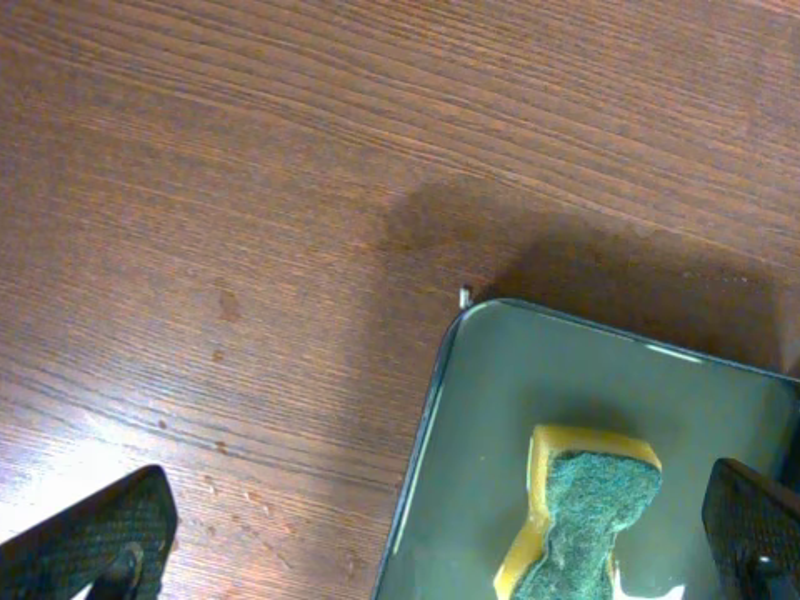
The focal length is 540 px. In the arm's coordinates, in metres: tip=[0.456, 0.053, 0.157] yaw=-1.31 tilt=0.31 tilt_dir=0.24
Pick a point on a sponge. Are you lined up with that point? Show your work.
Sponge: at (592, 467)
Spot straight below the gripper: (439, 321)
Error right in the picture ≈ 0.068 m
Error up in the picture ≈ -0.060 m
Picture right, in the arm's axes = (cos(yaw), sin(yaw)) = (cos(-1.31), sin(-1.31)) = (0.258, -0.966)
Picture up, in the arm's axes = (-sin(yaw), cos(yaw)) = (0.966, 0.258)
Move = error right × picture right + error up × picture up = 0.068 × (0.258, -0.966) + (-0.060) × (0.966, 0.258) = (-0.040, -0.081) m
Target = tip + move = (0.456, 0.053) + (-0.040, -0.081) = (0.416, -0.028) m
Distance to move = √((-0.040)² + (-0.081)²) = 0.090 m
Lined up (within 0.02 m)? 0.090 ≥ 0.02, so no
